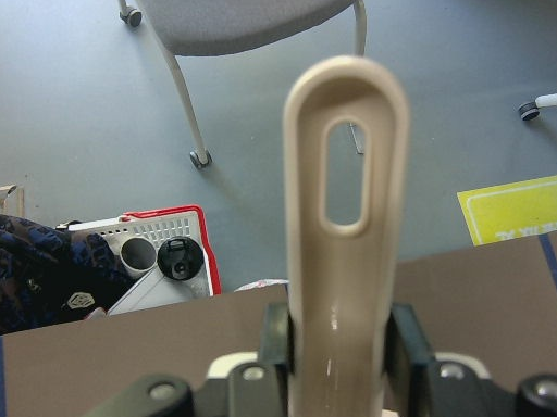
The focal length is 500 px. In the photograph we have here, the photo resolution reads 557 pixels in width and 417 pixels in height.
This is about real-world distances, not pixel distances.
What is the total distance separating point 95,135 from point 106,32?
0.329 meters

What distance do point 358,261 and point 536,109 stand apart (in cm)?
141.7

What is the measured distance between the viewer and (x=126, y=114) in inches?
51.76

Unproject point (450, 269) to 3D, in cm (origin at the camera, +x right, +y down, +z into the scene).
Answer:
(14.4, 5.1, 41.4)

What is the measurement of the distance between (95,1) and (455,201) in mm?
1138

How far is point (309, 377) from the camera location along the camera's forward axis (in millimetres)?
156

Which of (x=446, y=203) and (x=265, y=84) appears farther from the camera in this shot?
(x=265, y=84)

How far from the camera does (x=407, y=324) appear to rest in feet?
0.442

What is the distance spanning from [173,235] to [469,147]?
827mm

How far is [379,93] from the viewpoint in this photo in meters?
0.118

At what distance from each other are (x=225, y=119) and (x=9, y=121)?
0.536 m

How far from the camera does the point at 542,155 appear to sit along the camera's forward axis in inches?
52.90

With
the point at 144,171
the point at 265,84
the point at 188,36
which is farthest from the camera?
the point at 265,84

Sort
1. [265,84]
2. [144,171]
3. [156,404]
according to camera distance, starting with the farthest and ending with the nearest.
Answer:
1. [265,84]
2. [144,171]
3. [156,404]

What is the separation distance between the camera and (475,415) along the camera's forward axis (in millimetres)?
88

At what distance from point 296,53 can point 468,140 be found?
1.750 ft

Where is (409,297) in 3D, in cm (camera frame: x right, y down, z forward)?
(10.7, 7.3, 40.7)

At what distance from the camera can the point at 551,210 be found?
1.293 meters

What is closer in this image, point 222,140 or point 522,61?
point 222,140

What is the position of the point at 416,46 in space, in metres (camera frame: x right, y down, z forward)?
(0.403, -0.476, 1.471)

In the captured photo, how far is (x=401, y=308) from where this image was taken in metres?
0.144

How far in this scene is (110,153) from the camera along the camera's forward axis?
1.268 metres

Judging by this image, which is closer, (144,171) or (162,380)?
(162,380)
